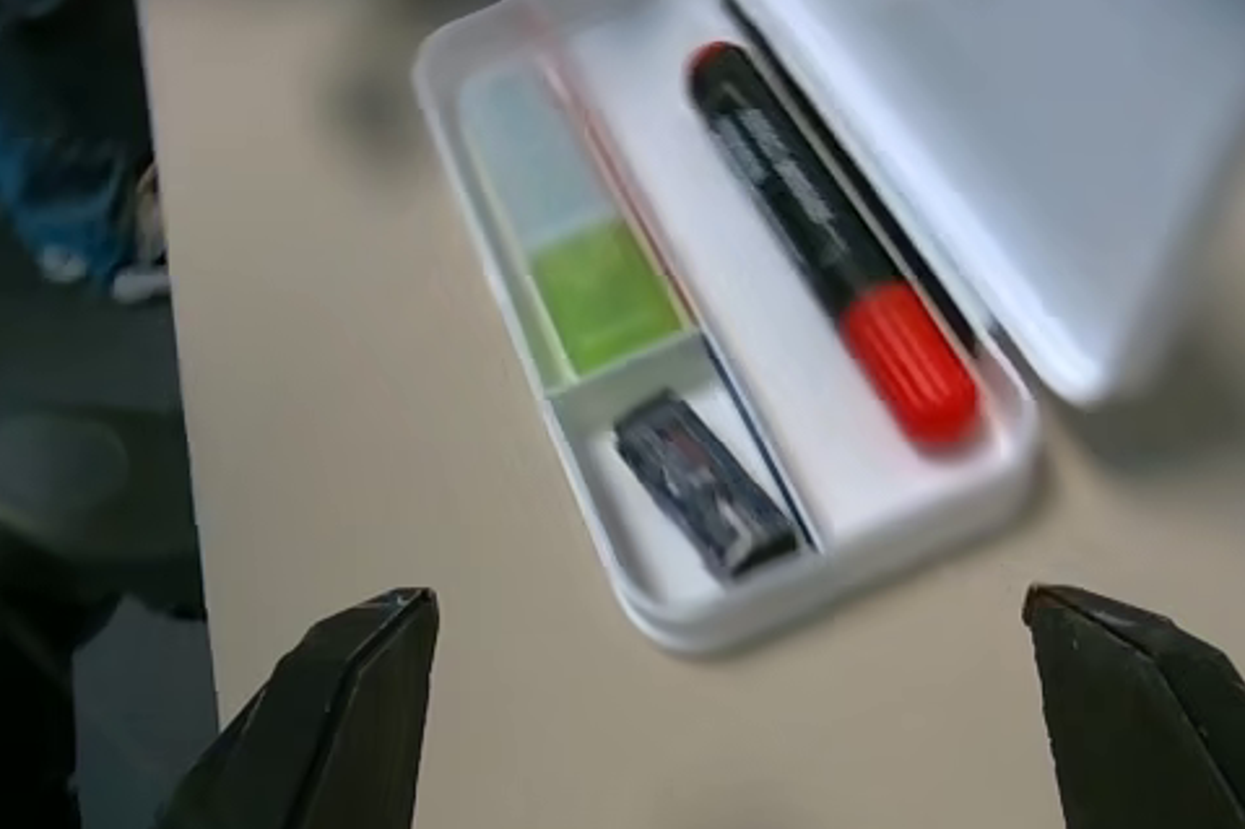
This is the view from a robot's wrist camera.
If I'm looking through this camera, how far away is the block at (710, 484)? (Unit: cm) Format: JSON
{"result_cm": 19.9}
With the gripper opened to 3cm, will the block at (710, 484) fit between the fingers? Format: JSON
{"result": true}
